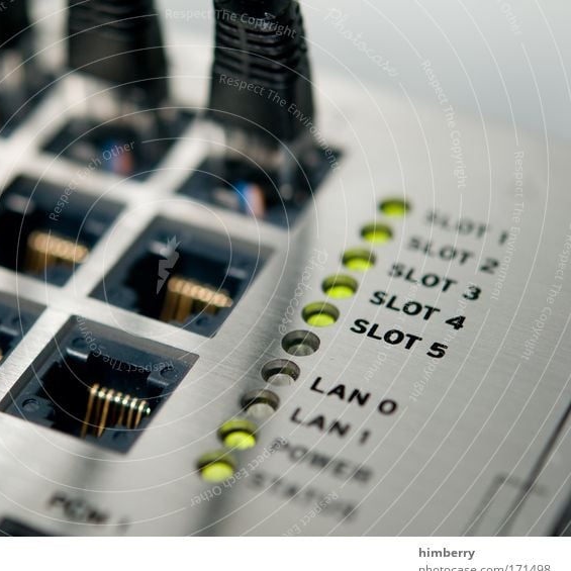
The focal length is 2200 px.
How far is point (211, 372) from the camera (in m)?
0.23
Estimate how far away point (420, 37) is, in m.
0.30
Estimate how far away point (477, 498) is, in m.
0.22
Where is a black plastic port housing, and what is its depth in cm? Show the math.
Position in the image: (97, 384)
Endpoints: (0, 404), (194, 362)
Span in pixels = √((194 − 0)² + (404 − 362)²) = 198 px
Actual span ≈ 2.1 cm
Depth = focal length × actual span / span in pixels = 2200 × 2.1 / 198 = 23.3 cm
